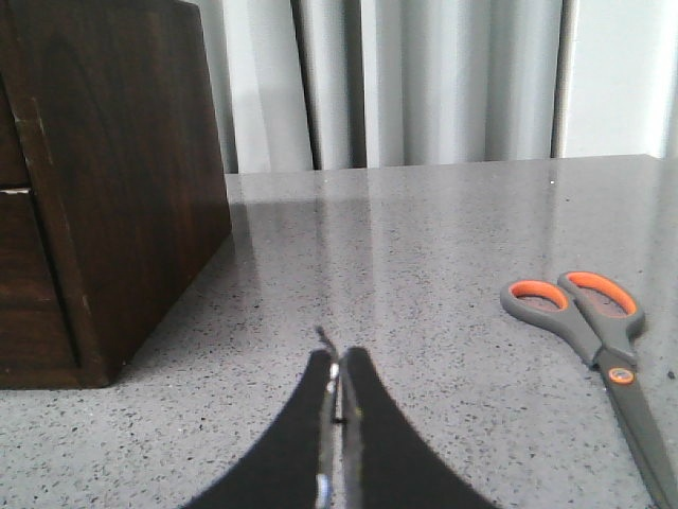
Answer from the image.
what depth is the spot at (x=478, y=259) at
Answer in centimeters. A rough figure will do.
42 cm
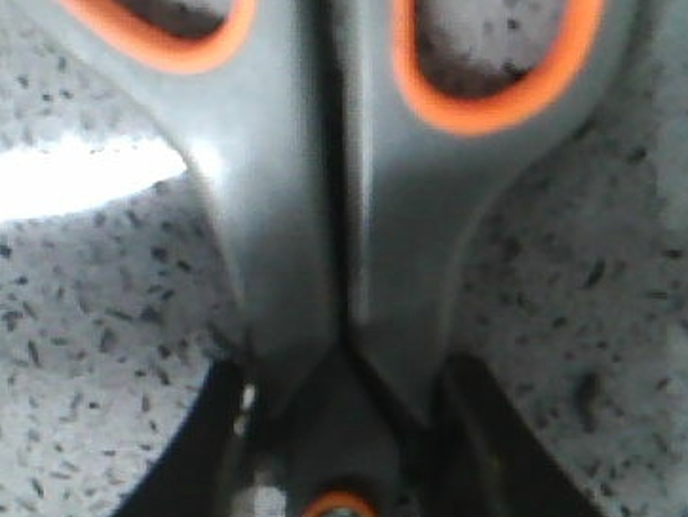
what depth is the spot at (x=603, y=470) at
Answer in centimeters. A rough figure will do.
13 cm
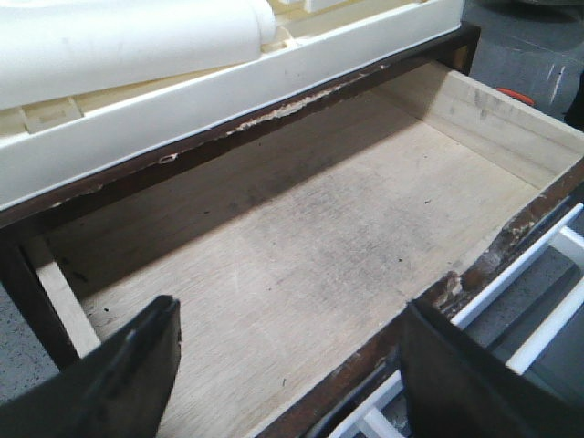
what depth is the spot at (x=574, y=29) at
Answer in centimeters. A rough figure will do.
83 cm
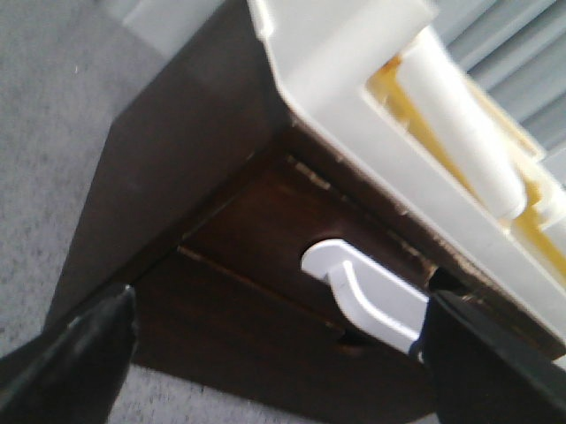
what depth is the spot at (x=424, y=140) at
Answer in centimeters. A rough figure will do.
22 cm
